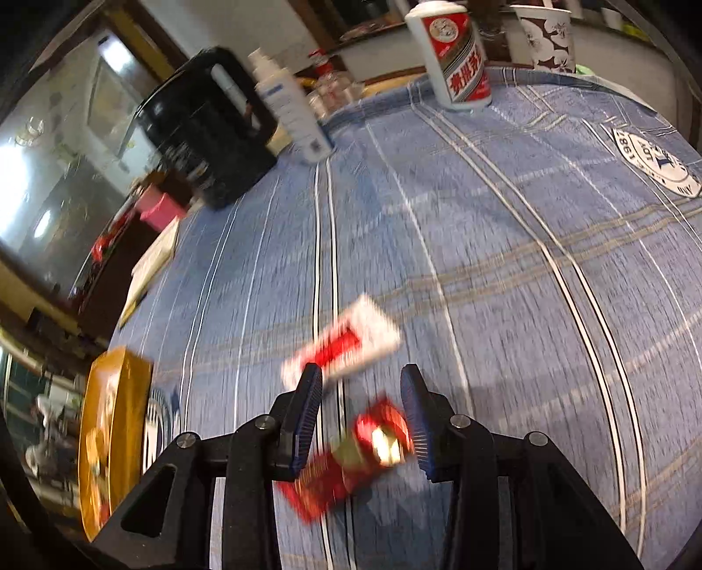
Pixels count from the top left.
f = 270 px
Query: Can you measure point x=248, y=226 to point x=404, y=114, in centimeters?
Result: Approximately 25.0 cm.
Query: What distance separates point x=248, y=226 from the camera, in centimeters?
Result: Its depth is about 29.5 cm.
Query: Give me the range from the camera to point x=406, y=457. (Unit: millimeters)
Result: The camera is 113 mm from point x=406, y=457.
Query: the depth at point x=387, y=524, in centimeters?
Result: It's roughly 9.7 cm from the lens.
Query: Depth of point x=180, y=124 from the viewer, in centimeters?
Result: The camera is 25.8 cm from point x=180, y=124.
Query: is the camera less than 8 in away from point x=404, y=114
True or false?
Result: False.
